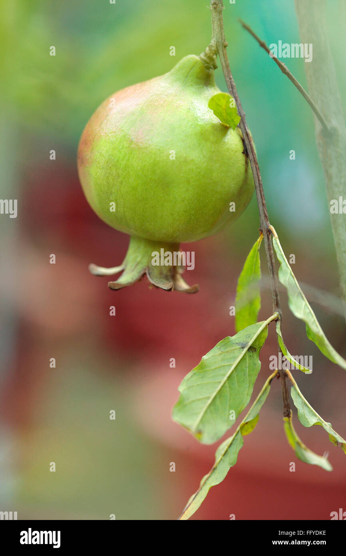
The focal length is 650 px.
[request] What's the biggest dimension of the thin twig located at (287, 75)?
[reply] 5 cm
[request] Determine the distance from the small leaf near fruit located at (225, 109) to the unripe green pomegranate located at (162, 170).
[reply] 3 cm
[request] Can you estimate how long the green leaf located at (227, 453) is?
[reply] 6 cm
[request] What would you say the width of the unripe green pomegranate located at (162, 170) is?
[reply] 7 cm
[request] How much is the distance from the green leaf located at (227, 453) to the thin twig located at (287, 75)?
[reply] 14 cm
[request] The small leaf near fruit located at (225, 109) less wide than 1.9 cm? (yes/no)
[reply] yes
